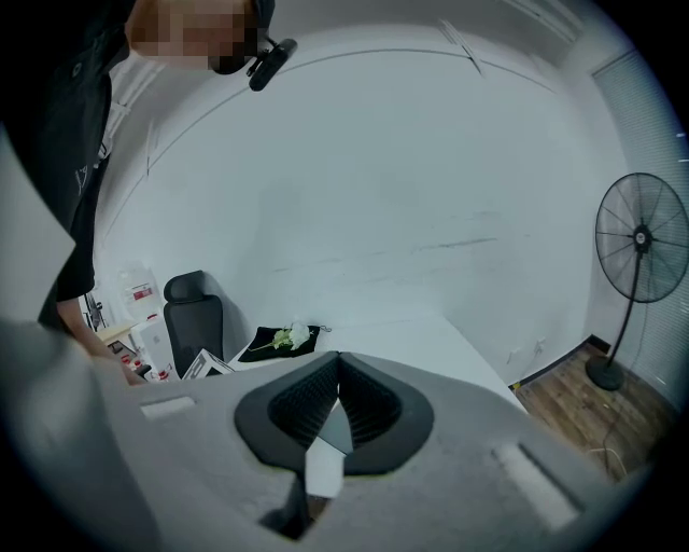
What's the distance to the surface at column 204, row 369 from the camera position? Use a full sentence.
From where the picture was taken, the surface at column 204, row 369 is about 14.5cm away.

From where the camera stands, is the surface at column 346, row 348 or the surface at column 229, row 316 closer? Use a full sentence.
For the surface at column 346, row 348 versus the surface at column 229, row 316, closer to the camera is the surface at column 346, row 348.

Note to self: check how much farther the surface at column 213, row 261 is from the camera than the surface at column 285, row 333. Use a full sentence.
The front-to-back separation from the surface at column 285, row 333 back to the surface at column 213, row 261 is 16.1cm.

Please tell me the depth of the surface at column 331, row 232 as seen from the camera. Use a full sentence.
The camera depth at the surface at column 331, row 232 is 65.2cm.

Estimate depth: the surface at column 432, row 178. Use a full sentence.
Measured from the camera, the surface at column 432, row 178 is 55.2cm away.

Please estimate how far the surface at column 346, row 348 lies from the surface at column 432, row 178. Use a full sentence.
The vector from the surface at column 346, row 348 to the surface at column 432, row 178 has a length of 74.8cm.

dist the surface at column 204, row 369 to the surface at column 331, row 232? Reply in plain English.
Straight-line distance, the surface at column 204, row 369 to the surface at column 331, row 232: 59.3cm.

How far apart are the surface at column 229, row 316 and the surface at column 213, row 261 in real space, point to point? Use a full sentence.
The distance separating the surface at column 229, row 316 and the surface at column 213, row 261 is roughly 32.6cm.

